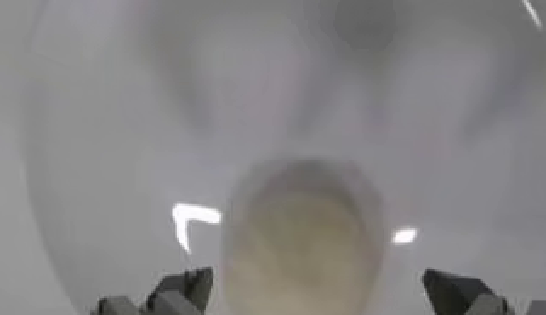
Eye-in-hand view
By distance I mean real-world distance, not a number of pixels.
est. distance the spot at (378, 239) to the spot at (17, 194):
20.0 centimetres
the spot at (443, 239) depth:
30.1 centimetres
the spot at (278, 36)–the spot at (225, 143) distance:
6.3 centimetres
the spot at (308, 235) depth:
28.3 centimetres
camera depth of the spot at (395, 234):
30.2 centimetres
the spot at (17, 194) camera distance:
31.3 centimetres
